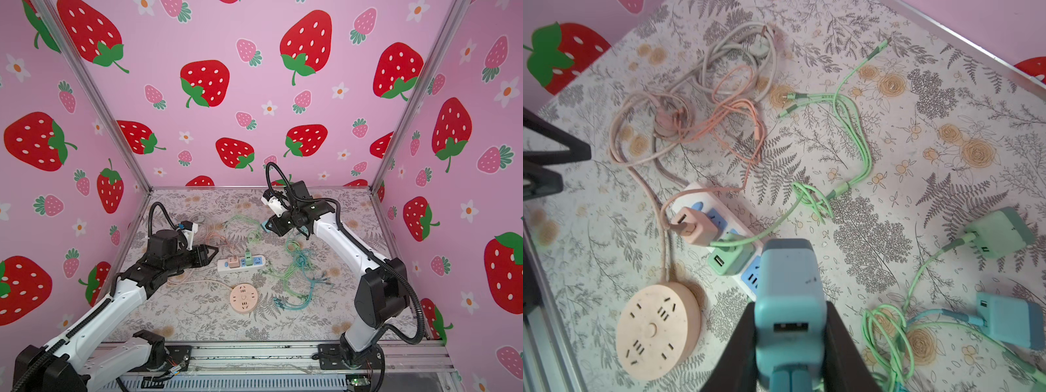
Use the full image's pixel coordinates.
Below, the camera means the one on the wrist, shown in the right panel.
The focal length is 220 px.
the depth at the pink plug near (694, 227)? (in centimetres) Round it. 25 cm.
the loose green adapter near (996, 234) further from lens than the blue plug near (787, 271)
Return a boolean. True
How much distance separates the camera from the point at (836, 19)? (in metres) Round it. 0.38 m.
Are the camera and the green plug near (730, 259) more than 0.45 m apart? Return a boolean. False
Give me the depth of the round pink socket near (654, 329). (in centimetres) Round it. 28 cm.
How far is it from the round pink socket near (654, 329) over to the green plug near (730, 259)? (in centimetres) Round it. 14 cm.
